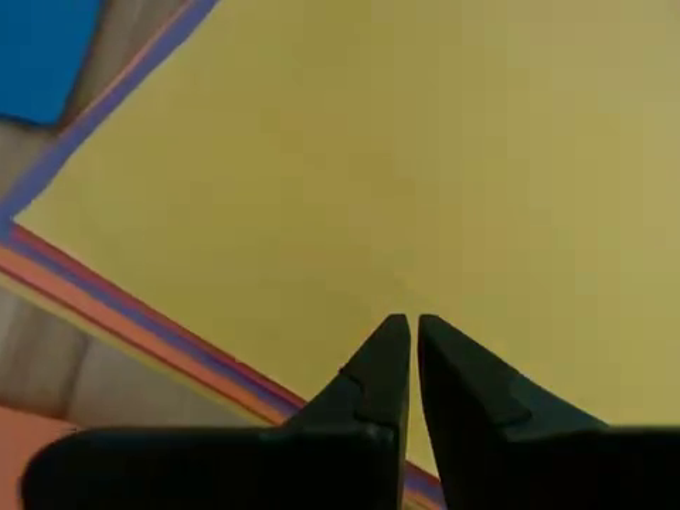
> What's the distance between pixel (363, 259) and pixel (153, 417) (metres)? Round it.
0.07 metres
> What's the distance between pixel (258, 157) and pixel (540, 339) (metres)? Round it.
0.11 metres
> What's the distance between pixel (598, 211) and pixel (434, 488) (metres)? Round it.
0.11 metres
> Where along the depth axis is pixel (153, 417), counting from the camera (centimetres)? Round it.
12 centimetres
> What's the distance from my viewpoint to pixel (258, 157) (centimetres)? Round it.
14 centimetres
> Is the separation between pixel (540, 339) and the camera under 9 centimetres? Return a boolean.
false
